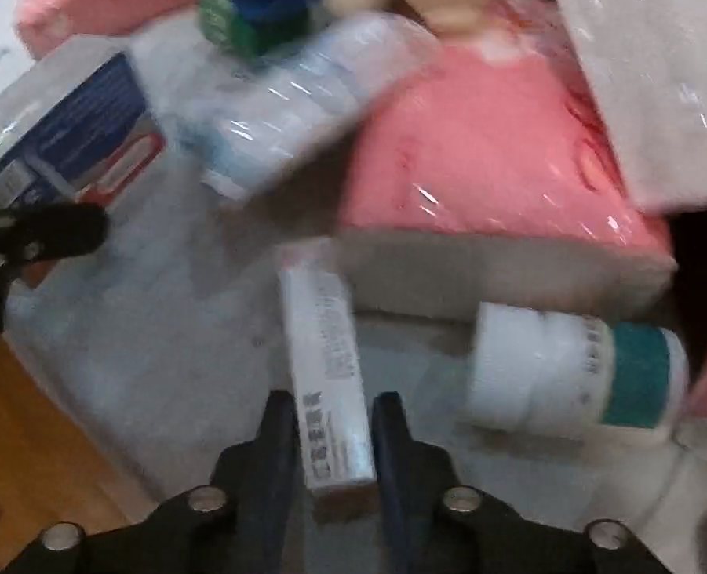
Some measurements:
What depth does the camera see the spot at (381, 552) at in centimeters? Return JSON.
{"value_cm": 12.4}
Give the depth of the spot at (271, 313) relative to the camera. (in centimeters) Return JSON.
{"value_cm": 16.3}
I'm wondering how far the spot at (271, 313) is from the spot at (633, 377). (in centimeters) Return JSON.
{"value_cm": 11.5}
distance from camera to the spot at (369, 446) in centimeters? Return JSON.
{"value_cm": 10.5}
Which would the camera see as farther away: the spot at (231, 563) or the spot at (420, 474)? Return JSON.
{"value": "spot at (420, 474)"}
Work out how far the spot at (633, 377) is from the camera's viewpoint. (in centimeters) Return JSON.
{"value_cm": 10.6}
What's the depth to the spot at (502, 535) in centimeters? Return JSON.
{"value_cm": 6.9}
